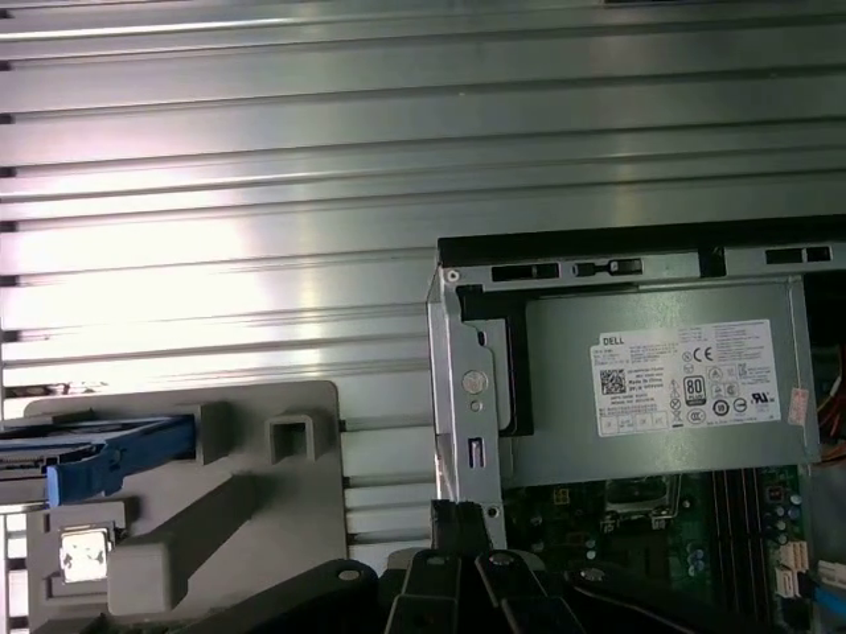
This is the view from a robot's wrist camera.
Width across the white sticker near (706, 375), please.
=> From the image, the width of the white sticker near (706, 375) is estimated at 0.042 m.
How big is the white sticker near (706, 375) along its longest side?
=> The longest measurement of the white sticker near (706, 375) is around 0.078 m.
